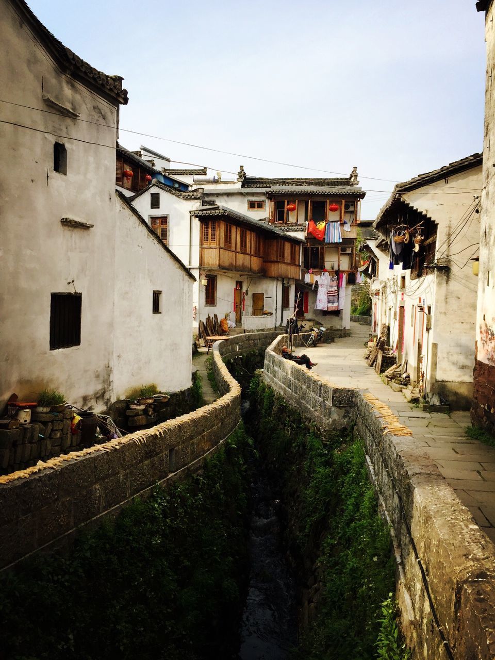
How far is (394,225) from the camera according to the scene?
17.9 meters

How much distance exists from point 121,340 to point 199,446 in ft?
13.7

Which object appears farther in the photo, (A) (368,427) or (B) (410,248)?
(B) (410,248)

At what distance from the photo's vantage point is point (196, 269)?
27609 mm

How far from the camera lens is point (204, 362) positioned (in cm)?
2144

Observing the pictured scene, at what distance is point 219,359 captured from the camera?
1808 cm

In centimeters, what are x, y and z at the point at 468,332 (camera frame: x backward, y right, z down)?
(-1247, 566, 7)

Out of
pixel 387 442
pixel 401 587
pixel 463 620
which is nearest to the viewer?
pixel 463 620

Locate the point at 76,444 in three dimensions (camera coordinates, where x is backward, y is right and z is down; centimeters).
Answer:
(-957, -337, 224)

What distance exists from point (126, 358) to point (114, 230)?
3.18m

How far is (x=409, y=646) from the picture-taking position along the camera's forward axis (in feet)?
13.5

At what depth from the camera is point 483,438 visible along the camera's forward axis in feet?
30.7

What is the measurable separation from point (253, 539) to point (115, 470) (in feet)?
15.9

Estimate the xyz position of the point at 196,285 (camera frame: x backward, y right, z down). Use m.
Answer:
(-27.25, -2.87, -2.50)

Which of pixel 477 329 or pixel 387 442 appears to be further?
pixel 477 329

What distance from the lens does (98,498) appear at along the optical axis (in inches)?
241

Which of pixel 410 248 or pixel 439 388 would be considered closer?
pixel 439 388

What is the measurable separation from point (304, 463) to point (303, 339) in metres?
18.9

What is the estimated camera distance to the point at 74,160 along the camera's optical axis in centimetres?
986

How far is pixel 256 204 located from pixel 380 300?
20036mm

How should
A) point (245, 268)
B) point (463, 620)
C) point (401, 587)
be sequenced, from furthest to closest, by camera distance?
point (245, 268)
point (401, 587)
point (463, 620)

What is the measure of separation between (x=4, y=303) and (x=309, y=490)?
650 cm

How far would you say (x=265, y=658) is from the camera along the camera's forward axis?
705cm
